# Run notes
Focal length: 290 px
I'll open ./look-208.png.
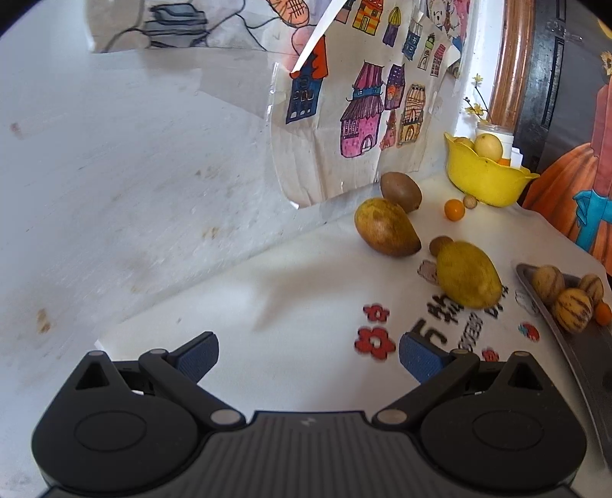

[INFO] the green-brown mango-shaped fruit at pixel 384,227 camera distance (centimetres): 26.6
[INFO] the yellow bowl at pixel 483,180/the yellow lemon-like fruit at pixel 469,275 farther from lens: yellow bowl
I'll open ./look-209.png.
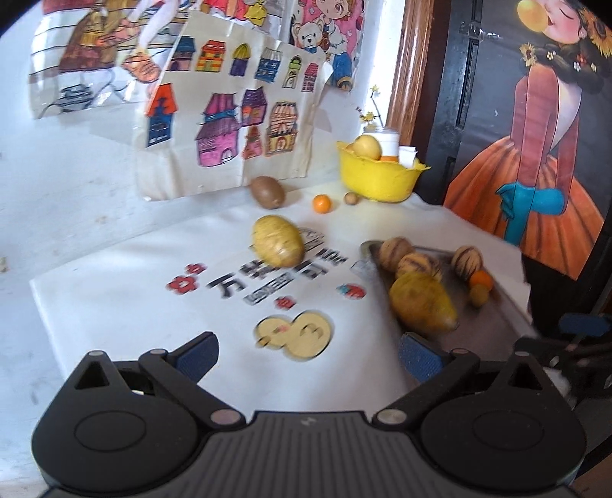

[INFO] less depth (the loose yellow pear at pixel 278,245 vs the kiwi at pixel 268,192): loose yellow pear
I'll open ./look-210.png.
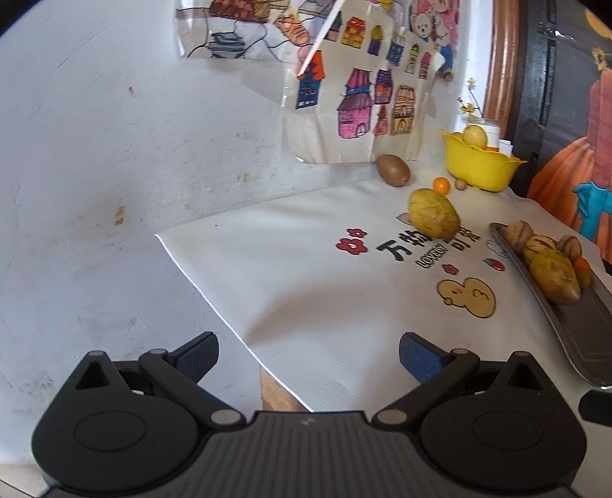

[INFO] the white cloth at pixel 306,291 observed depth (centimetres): 22.3
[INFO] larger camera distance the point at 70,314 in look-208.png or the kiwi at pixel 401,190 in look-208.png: kiwi at pixel 401,190 in look-208.png
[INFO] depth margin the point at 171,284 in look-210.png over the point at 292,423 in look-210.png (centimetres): 25.7
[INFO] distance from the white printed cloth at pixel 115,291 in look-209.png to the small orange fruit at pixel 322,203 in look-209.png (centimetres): 35.5
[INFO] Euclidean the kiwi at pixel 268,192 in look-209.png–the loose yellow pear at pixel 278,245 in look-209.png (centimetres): 18.9
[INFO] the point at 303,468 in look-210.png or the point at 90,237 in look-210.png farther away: point at 90,237 in look-210.png
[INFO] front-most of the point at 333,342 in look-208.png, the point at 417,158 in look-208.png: point at 333,342 in look-208.png
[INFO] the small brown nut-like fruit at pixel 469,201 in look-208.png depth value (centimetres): 44.4
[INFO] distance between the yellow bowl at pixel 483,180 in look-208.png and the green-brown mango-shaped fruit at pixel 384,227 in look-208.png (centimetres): 33.1
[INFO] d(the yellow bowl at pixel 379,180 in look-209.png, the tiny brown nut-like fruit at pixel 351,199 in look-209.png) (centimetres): 7.2
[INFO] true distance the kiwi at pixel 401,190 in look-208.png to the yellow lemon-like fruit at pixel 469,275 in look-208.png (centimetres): 18.1
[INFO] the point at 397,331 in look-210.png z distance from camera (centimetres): 19.5
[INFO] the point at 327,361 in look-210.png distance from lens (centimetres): 17.0
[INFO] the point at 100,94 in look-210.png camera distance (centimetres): 16.1
